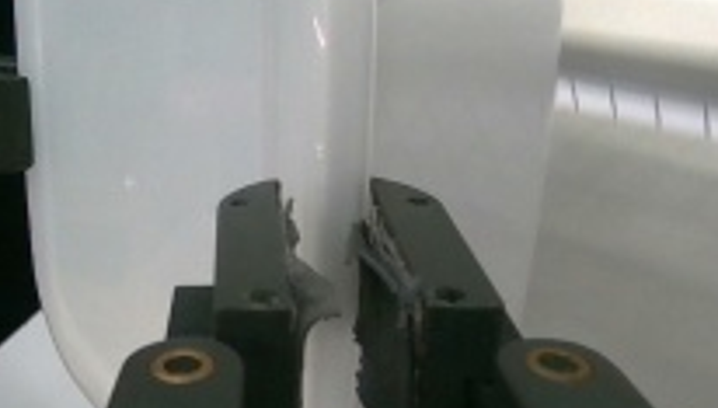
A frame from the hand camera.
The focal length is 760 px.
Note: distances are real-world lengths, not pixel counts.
<question>I want to know how far the spot at 144,231 is from the spot at 573,162.</question>
<answer>30.2 centimeters.</answer>
<question>Work out how far the spot at 113,266 is from the camera's viewpoint.</question>
<answer>18.2 centimeters.</answer>
<question>The spot at 433,385 and the spot at 238,57: which of them is farther from the lens?</question>
<answer>The spot at 238,57.</answer>
<question>What's the range from the camera to the spot at 573,162?</question>
<answer>42.4 centimeters.</answer>
<question>Report the depth value at the spot at 259,197.</question>
<answer>10.3 centimeters.</answer>
<question>Next, the distance between the spot at 433,385 and the spot at 566,123.</question>
<answer>39.2 centimeters.</answer>
